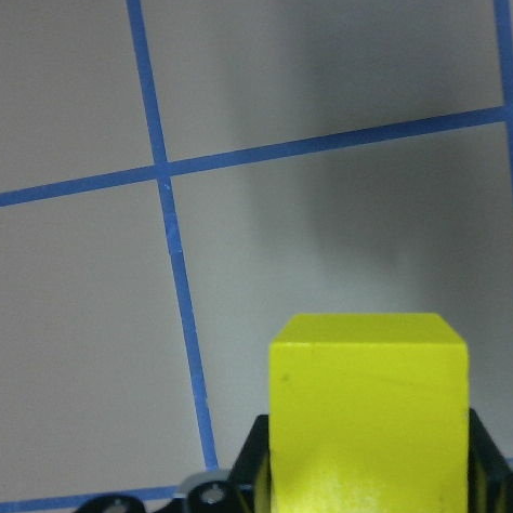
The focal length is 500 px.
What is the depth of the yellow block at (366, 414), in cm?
13.2
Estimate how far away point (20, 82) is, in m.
0.356
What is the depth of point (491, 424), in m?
0.347
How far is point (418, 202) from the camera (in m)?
0.338
